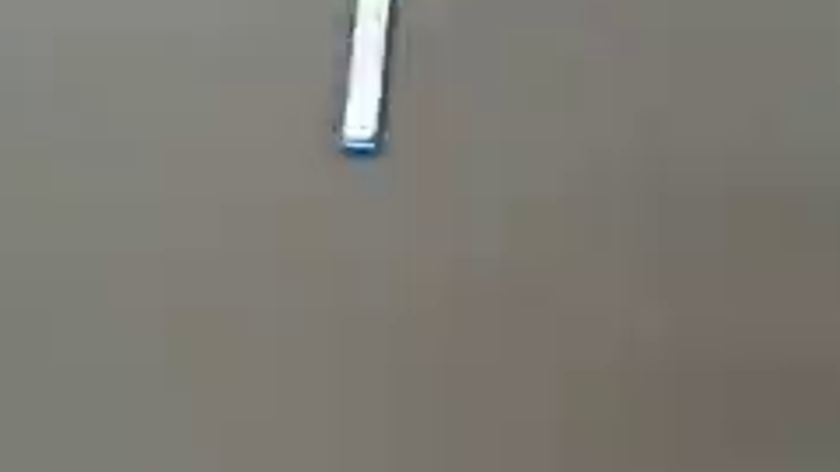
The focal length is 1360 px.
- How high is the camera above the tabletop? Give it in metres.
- The camera is at 0.623 m.
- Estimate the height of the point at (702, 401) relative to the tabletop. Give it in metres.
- It's 0.000 m up.
